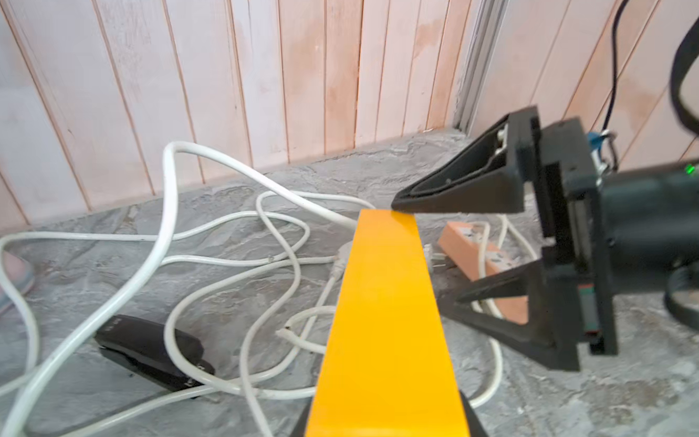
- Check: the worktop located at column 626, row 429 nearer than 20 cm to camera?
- no
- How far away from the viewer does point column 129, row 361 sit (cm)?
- 33.0 cm
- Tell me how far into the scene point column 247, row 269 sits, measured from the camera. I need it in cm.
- 42.9 cm
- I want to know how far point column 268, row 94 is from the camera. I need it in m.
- 0.542 m
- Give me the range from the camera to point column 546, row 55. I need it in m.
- 0.574 m
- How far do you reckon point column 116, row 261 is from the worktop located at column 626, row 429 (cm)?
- 55.0 cm
